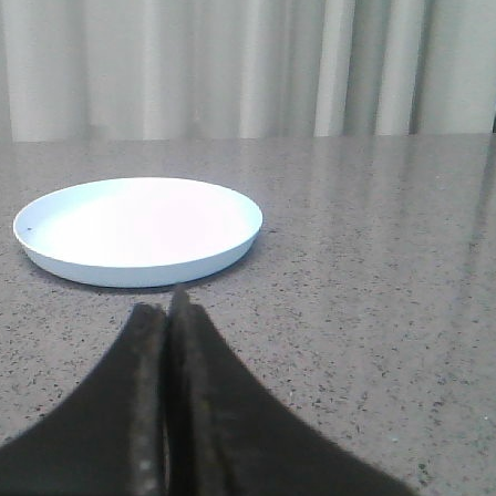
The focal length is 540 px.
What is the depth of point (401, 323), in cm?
30.1
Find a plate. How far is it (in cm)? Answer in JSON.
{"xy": [138, 231], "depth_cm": 43.0}
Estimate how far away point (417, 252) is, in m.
0.387
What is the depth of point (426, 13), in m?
0.717
